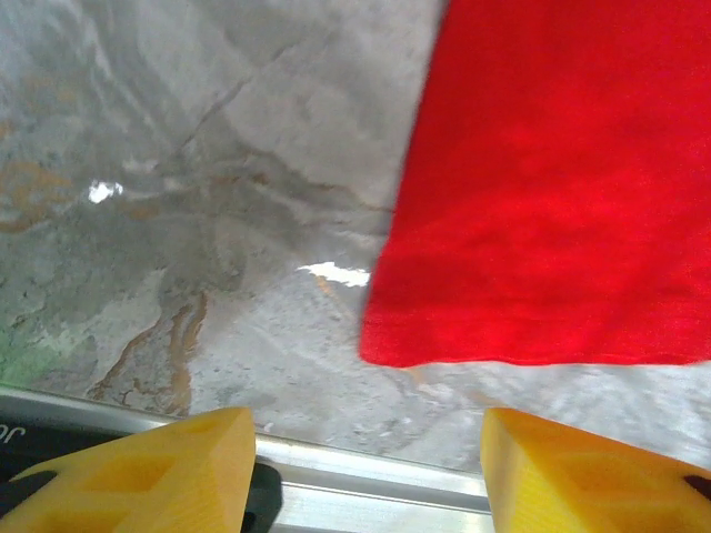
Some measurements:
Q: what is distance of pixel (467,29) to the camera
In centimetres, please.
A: It's 9.7 centimetres away.
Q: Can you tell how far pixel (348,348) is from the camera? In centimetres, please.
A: 13.0 centimetres or so.
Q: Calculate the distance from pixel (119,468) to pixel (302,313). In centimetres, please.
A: 6.0 centimetres or so.
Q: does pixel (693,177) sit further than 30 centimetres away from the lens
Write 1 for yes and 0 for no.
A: 0
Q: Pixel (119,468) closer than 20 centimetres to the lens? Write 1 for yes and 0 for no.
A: 1
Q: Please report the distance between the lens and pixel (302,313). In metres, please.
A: 0.122 metres.
